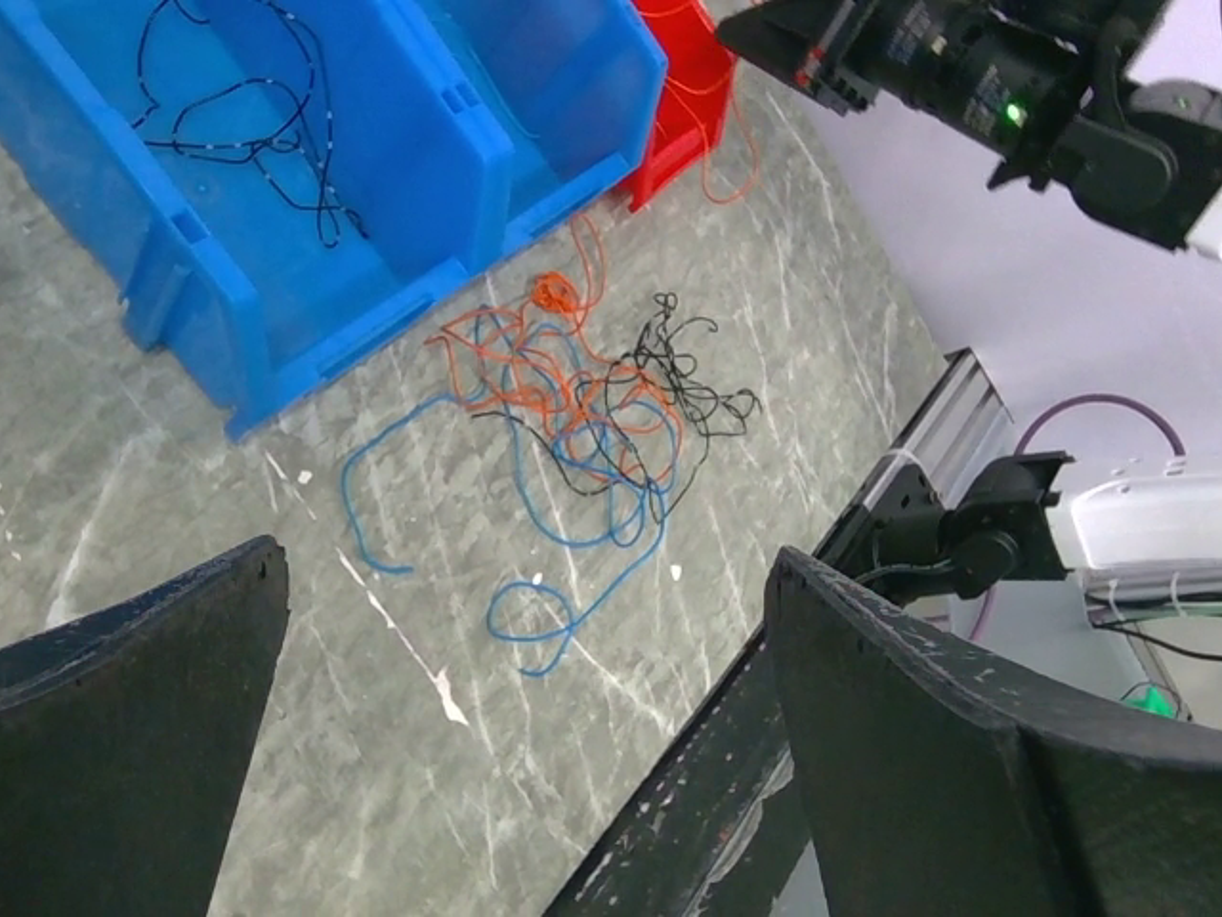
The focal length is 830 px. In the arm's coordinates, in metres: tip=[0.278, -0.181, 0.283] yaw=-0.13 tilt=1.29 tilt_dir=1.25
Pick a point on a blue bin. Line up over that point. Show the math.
Blue bin: pixel (564, 58)
Spot straight below the gripper: (207, 672)
Error right in the picture ≈ 0.133 m
Error up in the picture ≈ 0.362 m
Picture right, in the arm's axes = (cos(yaw), sin(yaw)) = (cos(-0.13), sin(-0.13)) = (0.992, -0.130)
Picture up, in the arm's axes = (-sin(yaw), cos(yaw)) = (0.130, 0.992)
Move = error right * picture right + error up * picture up = 0.133 * (0.992, -0.130) + 0.362 * (0.130, 0.992) = (0.179, 0.342) m
Goal = tip + move = (0.278, -0.181) + (0.179, 0.342) = (0.457, 0.161) m
Length of the move = sqrt(0.179^2 + 0.342^2) = 0.386 m
Lined up already (within 0.02 m)? 0.386 >= 0.02, so no
